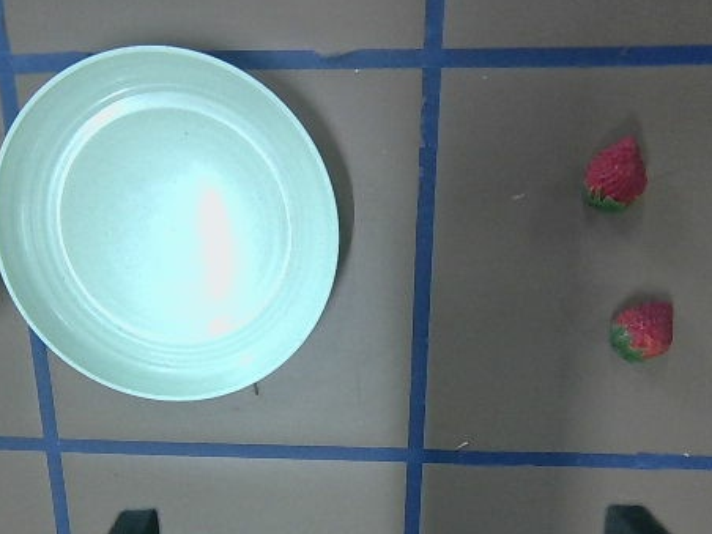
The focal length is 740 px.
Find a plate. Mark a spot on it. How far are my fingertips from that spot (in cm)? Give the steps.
Where the fingertips would meet: pixel (380, 522), depth: about 15.9 cm
Plate: pixel (166, 226), depth: about 42.5 cm
Ahead = object depth - fingertip depth = 42.5 - 15.9 = 26.6 cm
Right of the fingertips: about -10.5 cm
Down from the fingertips: about -10.6 cm
Straight-line distance = sqrt(ahead^2 + right^2 + down^2) = sqrt(26.6^2 + (-10.5)^2 + (-10.6)^2) = 30.5 cm
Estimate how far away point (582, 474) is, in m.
0.46
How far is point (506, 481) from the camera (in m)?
0.47
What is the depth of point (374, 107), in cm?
40.0
